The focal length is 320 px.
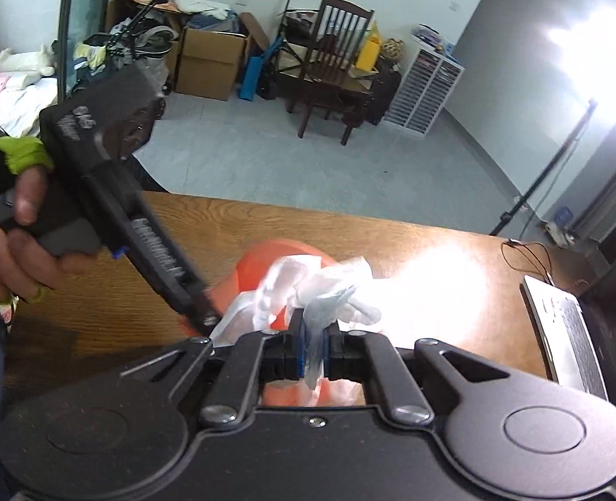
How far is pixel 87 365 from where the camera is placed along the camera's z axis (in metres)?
0.238

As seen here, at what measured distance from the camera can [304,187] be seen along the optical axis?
5.946 ft

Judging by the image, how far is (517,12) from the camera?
95.52 inches

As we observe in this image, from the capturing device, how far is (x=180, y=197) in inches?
16.33

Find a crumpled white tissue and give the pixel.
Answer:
[314,285]

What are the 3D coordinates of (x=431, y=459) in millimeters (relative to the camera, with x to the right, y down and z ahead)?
(21, 35, 44)

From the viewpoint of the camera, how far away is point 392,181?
2177 millimetres

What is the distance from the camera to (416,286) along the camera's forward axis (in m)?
0.448

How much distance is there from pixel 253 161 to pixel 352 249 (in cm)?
150.2

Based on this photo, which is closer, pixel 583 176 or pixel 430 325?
pixel 430 325

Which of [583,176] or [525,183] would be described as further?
[525,183]

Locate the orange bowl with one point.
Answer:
(254, 267)

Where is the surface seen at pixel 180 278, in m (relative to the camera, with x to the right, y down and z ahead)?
(-0.073, 0.016, 0.175)

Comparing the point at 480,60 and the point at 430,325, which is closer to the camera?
the point at 430,325

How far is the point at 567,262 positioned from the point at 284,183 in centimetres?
143.2

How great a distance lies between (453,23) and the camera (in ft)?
7.343

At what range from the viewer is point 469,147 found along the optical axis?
3348 mm

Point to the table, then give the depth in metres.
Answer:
(401, 237), 0.514 metres

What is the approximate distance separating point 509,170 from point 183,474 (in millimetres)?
3779

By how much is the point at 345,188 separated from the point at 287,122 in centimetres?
75.0
